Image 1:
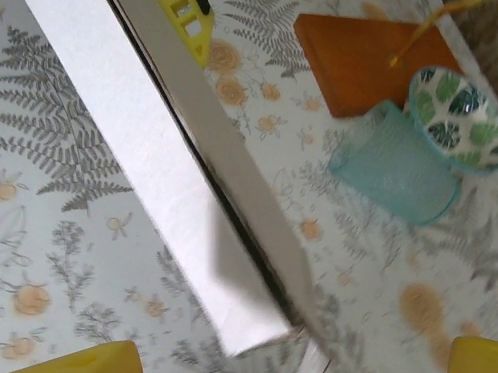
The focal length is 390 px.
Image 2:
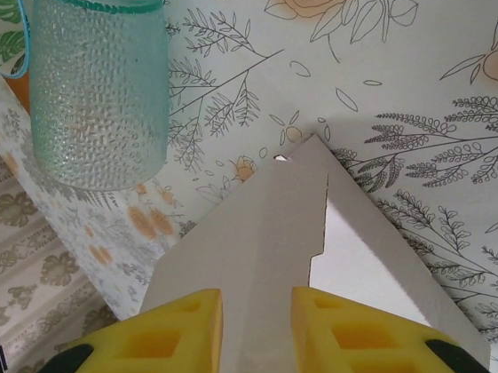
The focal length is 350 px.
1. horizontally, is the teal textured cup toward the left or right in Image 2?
left
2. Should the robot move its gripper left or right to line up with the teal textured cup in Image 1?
right
